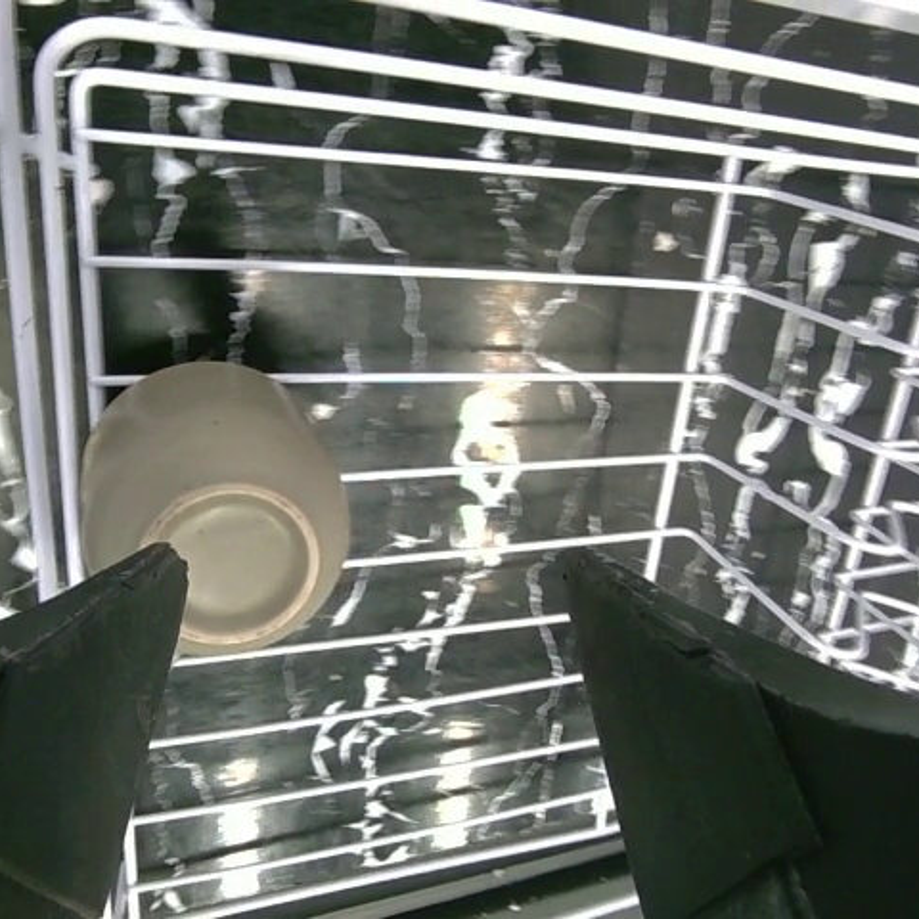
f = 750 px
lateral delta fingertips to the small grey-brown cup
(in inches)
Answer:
left by 1.4
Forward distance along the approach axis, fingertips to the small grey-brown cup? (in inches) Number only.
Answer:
0.9
